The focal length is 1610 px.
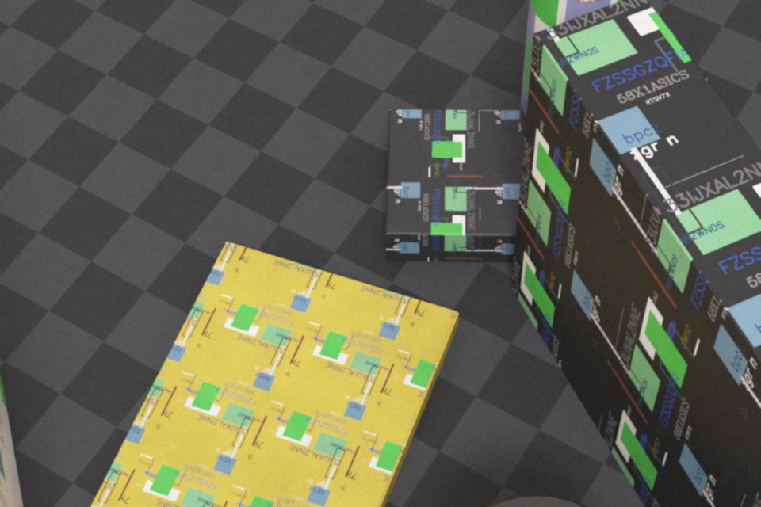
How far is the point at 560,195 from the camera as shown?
29.27 inches

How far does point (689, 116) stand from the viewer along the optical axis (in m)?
0.67

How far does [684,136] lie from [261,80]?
0.35m

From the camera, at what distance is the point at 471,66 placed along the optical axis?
3.140 feet

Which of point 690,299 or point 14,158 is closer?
point 690,299

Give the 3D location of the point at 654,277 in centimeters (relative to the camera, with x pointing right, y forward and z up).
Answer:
(11.5, 67.3, -1.0)

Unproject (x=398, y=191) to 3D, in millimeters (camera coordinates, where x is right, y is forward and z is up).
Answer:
(10, 873, 34)

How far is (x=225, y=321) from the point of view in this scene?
847 mm

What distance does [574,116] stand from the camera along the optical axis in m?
0.69

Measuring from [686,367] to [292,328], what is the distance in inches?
9.52

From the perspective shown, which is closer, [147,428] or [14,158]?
[147,428]

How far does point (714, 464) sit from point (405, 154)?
0.28m

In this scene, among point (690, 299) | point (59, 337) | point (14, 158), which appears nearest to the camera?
point (690, 299)

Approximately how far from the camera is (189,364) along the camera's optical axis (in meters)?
0.83

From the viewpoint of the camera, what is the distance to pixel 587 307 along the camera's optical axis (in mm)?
766

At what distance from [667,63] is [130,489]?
334mm

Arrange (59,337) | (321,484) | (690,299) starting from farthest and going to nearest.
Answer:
1. (59,337)
2. (321,484)
3. (690,299)

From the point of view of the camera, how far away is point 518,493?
2.632 ft

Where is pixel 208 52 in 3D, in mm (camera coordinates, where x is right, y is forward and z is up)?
(-103, 967, 121)

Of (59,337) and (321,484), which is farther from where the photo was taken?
(59,337)

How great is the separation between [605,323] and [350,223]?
0.20 meters

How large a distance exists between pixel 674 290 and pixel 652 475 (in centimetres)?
14.3

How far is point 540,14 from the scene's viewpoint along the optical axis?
83.6cm
